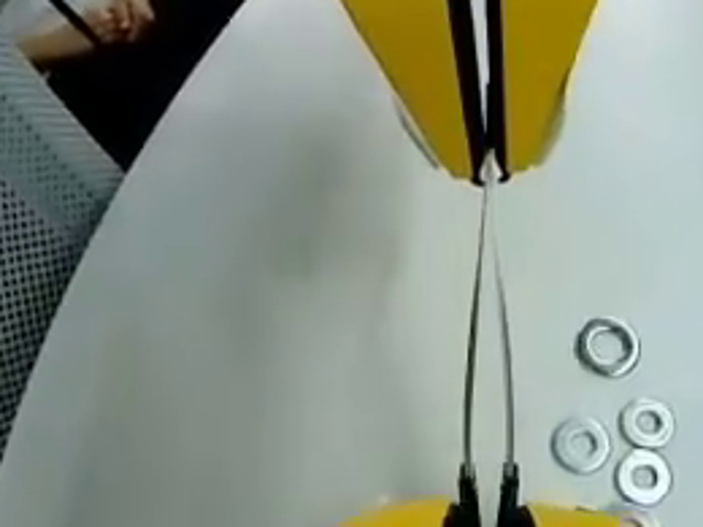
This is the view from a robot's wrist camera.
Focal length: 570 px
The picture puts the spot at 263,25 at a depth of 11.6 inches.
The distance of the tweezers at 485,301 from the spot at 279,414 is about 2.8 inches.
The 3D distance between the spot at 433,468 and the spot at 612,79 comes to 7.5 inches.
